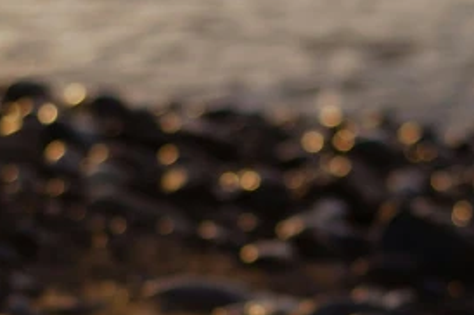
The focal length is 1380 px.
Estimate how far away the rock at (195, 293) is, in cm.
484.0
